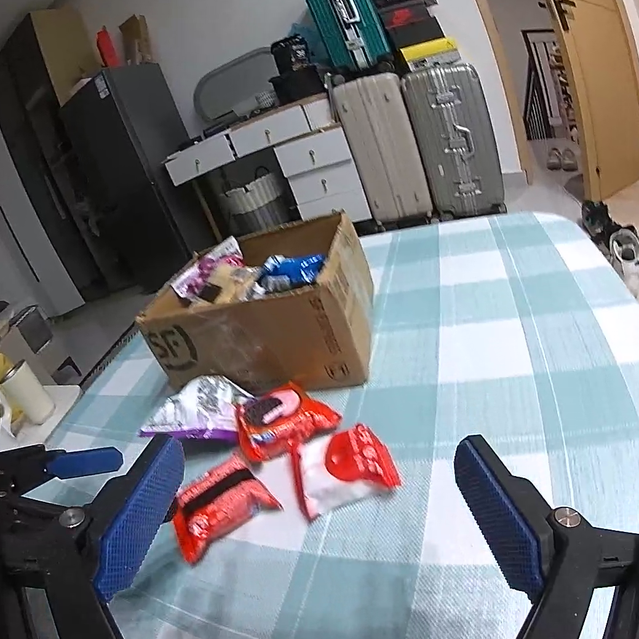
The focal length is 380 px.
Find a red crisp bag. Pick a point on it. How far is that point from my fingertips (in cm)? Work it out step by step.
Where the fingertips would meet: at (322, 445), depth: about 12.9 cm
Red crisp bag: at (283, 418), depth: about 29.2 cm
Forward = object depth - fingertip depth = 29.2 - 12.9 = 16.3 cm
Right of the fingertips: about -2.9 cm
Down from the fingertips: about 2.4 cm
Total distance = sqrt(forward^2 + right^2 + down^2) = sqrt(16.3^2 + (-2.9)^2 + 2.4^2) = 16.7 cm
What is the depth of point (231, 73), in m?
1.89
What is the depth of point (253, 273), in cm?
34.6
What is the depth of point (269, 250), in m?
0.45
